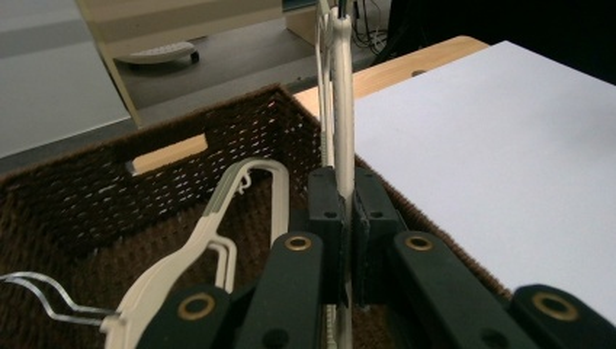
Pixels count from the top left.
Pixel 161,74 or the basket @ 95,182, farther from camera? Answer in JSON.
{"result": "pixel 161,74"}
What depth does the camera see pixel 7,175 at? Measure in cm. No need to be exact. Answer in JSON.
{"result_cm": 24}
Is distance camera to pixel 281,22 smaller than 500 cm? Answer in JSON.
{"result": true}
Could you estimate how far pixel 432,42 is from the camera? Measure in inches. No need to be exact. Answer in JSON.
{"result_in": 60}
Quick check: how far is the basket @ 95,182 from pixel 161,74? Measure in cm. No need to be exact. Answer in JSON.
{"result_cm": 165}
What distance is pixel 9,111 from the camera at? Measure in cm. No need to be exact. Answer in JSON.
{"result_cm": 109}
